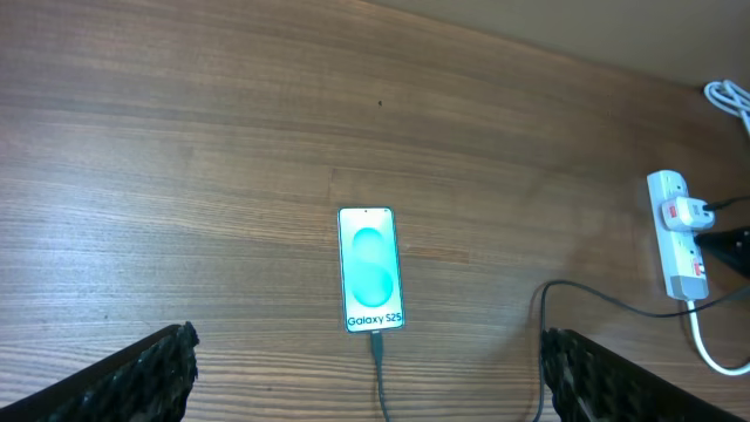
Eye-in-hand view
### From the phone located at (368,246) to the socket located at (683,269): what is the 3D move in camera-relative left/right, up/down and forward/back? [cm]
Right: 47.2 cm / down: 4.4 cm / forward: 10.7 cm.

### Given a 10 cm finger opening, is the phone too wide?
No.

